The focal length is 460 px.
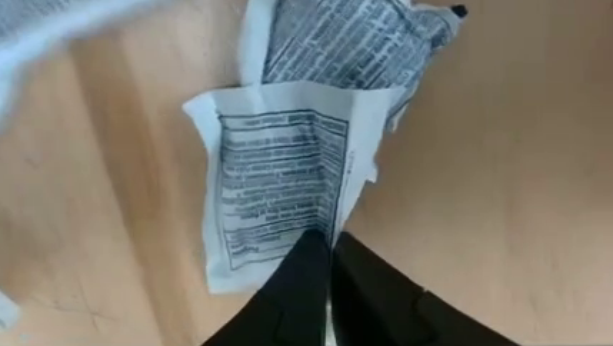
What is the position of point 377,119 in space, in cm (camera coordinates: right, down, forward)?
(1.5, -1.1, 9.9)

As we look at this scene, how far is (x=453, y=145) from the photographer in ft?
0.362

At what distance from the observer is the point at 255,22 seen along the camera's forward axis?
94mm

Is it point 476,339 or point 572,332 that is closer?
point 476,339

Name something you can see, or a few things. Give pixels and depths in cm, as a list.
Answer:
- crumpled packet (352,23): 9.2 cm

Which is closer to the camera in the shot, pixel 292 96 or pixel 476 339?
pixel 476 339

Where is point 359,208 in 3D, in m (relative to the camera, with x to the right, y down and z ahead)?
(0.013, 0.009, 0.115)

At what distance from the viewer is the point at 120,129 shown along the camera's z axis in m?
0.104

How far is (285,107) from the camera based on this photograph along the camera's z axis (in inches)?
3.91

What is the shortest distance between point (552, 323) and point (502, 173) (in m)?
0.052

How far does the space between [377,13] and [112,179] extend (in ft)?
0.231

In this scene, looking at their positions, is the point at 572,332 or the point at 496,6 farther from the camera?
the point at 572,332

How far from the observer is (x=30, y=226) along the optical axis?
0.112 meters

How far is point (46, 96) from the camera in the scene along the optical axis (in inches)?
3.90

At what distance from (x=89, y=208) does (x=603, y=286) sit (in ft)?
0.451

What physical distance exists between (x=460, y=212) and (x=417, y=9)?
0.051 m

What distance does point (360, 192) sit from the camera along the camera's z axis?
0.113 metres

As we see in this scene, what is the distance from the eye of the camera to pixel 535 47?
103 mm
